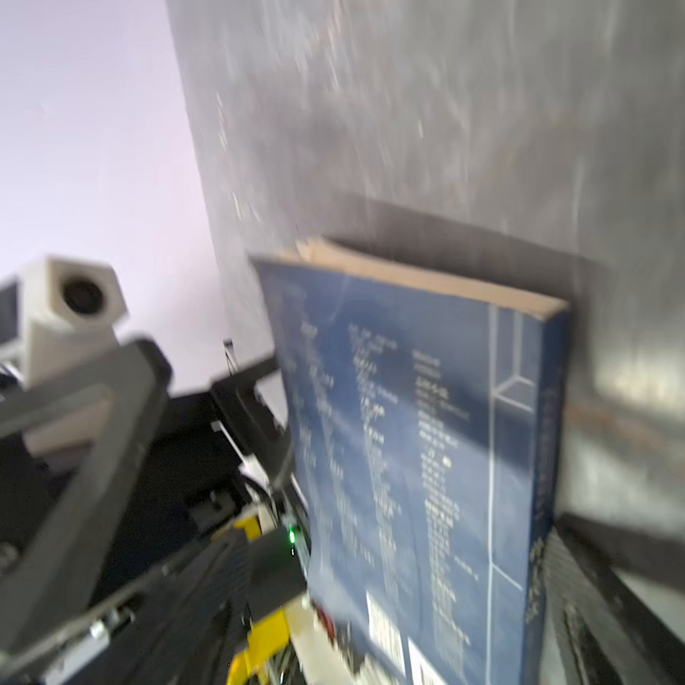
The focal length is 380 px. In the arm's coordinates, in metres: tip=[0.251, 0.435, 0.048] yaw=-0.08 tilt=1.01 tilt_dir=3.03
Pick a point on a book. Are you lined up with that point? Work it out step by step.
Book: pixel (422, 360)
Where the gripper would land if lowered straight down: (459, 507)
Error right in the picture ≈ -0.015 m
Error up in the picture ≈ 0.037 m
Picture right, in the arm's axes = (cos(yaw), sin(yaw)) = (cos(-0.08), sin(-0.08)) = (0.997, -0.080)
Picture up, in the arm's axes = (-sin(yaw), cos(yaw)) = (0.080, 0.997)
Move = error right × picture right + error up × picture up = -0.015 × (0.997, -0.080) + 0.037 × (0.080, 0.997) = (-0.012, 0.038) m
Target = tip + move = (0.251, 0.435) + (-0.012, 0.038) = (0.239, 0.473) m
Distance to move = √((-0.012)² + 0.038²) = 0.040 m
Lined up (within 0.02 m)? 0.040 ≥ 0.02, so no
